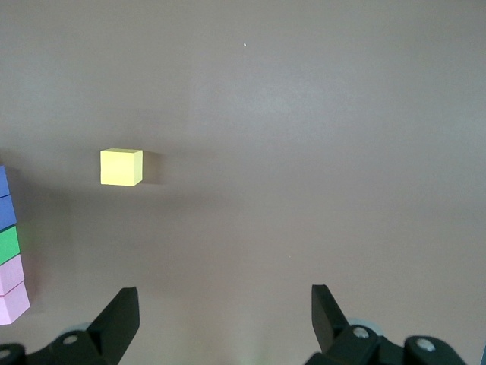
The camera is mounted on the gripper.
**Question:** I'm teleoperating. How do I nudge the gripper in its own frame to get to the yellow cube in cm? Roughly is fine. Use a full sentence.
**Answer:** For the jaws to reach the yellow cube, they need to travel 21 centimeters to the left, 5 centimeters up and 39 centimeters forward.

